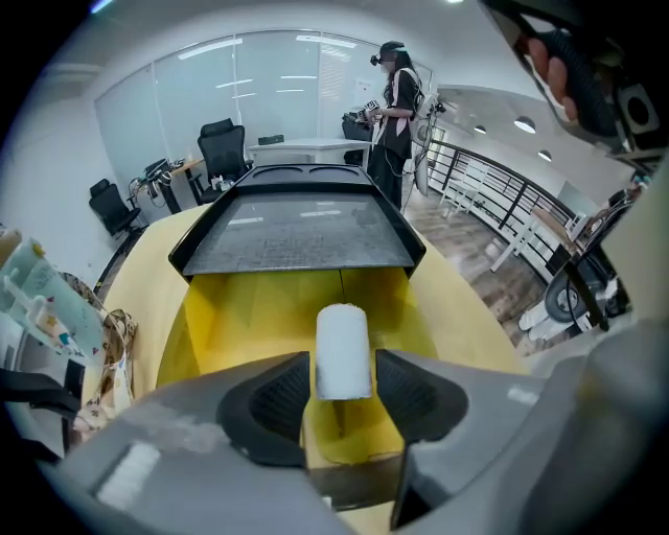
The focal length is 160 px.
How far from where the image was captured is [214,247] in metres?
0.117

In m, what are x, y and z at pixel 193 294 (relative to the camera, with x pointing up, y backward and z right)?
(-0.019, -0.107, -0.124)

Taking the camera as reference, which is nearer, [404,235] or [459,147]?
[404,235]

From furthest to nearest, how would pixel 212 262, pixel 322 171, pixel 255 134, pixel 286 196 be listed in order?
1. pixel 255 134
2. pixel 322 171
3. pixel 286 196
4. pixel 212 262

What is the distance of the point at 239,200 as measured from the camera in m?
0.168

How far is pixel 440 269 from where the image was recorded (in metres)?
0.198

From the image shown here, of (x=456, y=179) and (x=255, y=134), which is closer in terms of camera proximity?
(x=255, y=134)

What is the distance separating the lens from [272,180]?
0.184m

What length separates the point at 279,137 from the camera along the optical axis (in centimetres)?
125.4

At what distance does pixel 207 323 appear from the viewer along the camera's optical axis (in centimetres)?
12.2

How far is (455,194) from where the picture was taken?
2.152 metres

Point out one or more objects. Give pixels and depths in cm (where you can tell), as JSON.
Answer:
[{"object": "open yellow box", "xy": [261, 312], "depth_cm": 14.7}, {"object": "small white cylinder", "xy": [342, 351]}]

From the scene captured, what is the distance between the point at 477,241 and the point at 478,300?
6.772ft

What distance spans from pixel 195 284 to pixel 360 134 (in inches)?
105.40

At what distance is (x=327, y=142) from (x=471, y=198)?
2.376m

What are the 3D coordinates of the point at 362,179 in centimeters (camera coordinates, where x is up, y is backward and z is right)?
(13.7, -21.0, 3.5)

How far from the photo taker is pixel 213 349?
11.6cm

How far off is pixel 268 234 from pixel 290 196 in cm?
7.5
